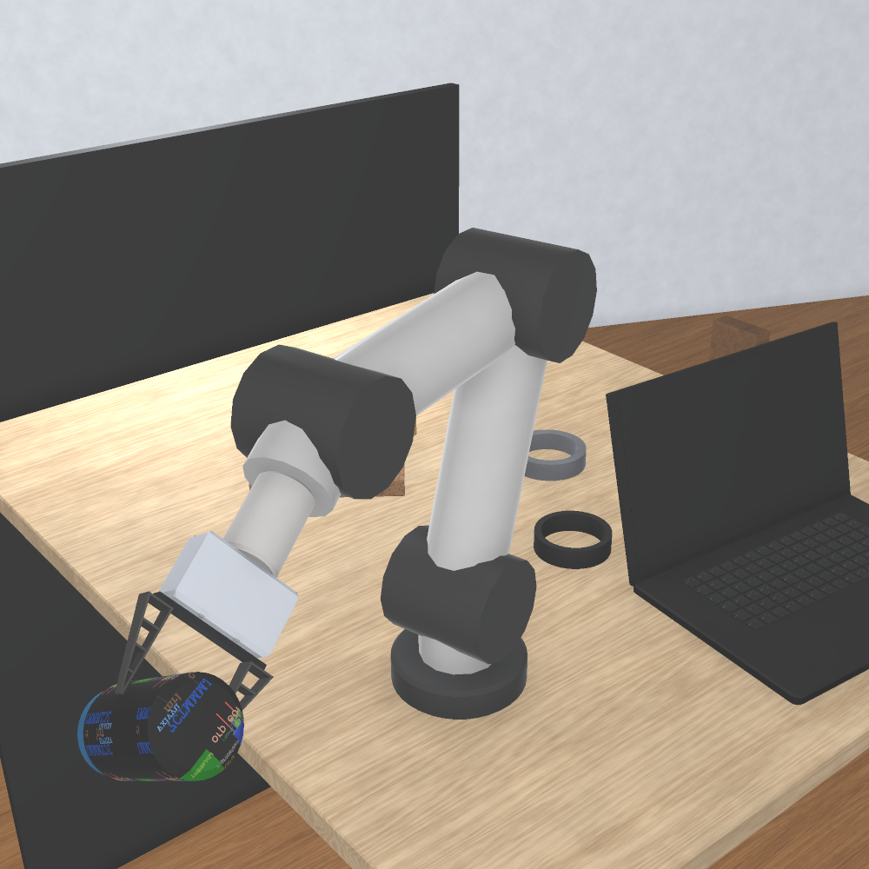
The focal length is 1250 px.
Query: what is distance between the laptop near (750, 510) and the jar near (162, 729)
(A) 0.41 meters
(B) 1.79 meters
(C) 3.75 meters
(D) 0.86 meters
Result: D
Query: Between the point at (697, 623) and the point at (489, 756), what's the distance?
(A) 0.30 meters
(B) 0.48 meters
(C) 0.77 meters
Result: A
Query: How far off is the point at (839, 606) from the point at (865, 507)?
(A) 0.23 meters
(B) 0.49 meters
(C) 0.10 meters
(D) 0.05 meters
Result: A
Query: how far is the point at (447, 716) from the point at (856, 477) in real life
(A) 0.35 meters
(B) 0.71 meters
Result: B
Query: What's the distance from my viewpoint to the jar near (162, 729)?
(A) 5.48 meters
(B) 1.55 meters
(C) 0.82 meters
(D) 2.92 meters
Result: C
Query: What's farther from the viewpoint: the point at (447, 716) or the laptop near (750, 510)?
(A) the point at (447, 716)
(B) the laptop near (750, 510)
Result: B
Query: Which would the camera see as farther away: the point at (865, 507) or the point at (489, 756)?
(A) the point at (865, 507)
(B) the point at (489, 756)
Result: A
